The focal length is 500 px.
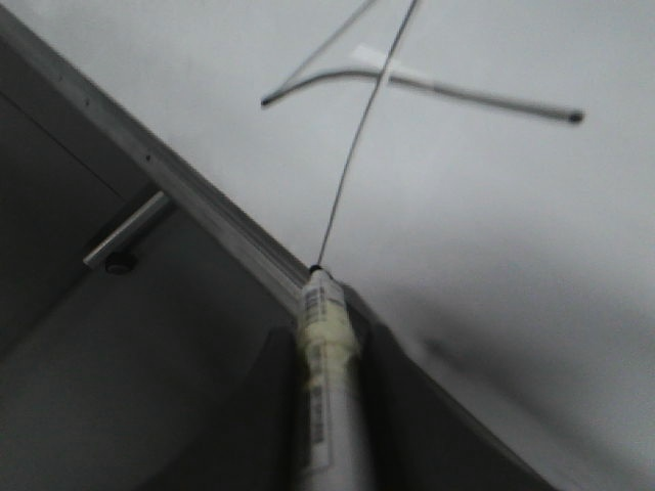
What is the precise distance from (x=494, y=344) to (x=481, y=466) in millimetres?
84

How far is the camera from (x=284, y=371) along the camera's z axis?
93 millimetres

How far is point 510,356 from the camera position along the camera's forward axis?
0.14 meters

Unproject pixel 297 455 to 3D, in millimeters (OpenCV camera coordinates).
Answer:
(-5, 34, 77)

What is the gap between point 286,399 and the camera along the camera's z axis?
8.5 cm

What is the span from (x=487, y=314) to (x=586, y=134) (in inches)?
2.15

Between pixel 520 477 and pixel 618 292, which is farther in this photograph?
pixel 618 292

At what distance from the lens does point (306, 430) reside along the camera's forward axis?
81 mm

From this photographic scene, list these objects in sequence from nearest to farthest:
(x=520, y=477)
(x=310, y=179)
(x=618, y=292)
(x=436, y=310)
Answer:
(x=520, y=477)
(x=618, y=292)
(x=436, y=310)
(x=310, y=179)

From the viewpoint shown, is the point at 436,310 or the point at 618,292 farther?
the point at 436,310

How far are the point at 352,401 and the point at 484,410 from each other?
76mm

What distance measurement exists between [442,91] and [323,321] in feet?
0.28

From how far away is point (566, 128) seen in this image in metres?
0.13

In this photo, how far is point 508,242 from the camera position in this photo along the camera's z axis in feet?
0.45

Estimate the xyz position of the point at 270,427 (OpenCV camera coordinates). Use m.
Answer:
(-0.009, 0.029, 0.076)

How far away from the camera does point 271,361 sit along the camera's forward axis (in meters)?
0.10

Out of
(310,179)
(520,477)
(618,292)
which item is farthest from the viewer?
(310,179)

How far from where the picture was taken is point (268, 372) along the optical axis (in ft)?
0.31

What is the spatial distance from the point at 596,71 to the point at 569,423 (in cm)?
9.2

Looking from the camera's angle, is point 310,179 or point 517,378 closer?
point 517,378

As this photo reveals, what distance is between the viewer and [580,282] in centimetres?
13.0

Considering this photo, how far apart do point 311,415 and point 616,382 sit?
88 millimetres

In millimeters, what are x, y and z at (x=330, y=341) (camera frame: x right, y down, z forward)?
(0, 20, 96)
